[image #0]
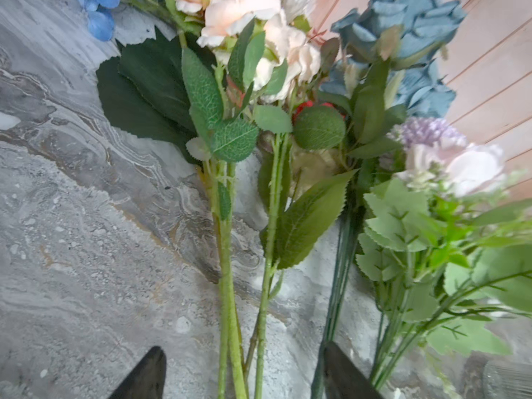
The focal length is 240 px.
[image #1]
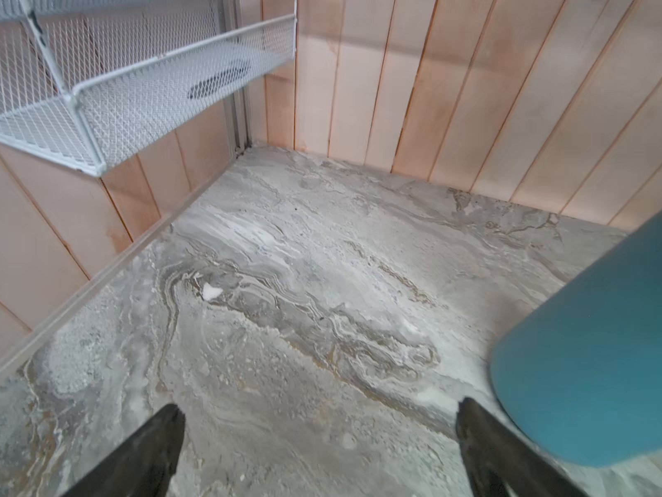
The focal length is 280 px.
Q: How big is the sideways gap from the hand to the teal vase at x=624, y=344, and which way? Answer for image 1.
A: 17.0 cm right.
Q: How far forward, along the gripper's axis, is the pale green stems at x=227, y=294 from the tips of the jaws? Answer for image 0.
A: 6.2 cm.
